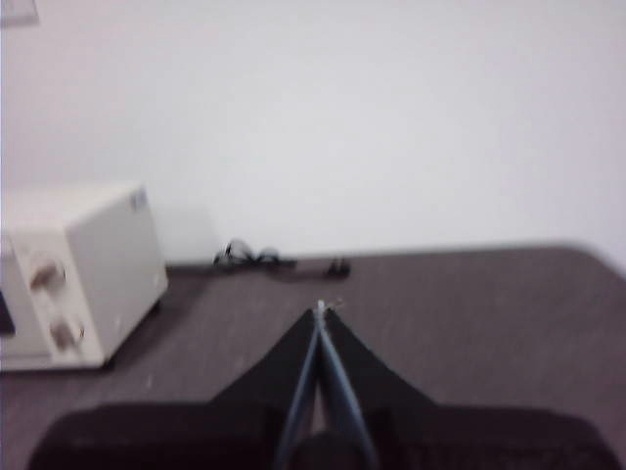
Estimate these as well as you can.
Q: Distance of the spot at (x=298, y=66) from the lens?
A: It's 742 millimetres away.
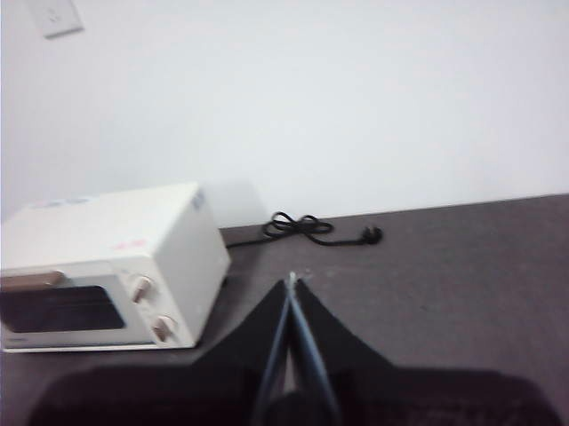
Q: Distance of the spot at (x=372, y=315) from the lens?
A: It's 619 millimetres away.
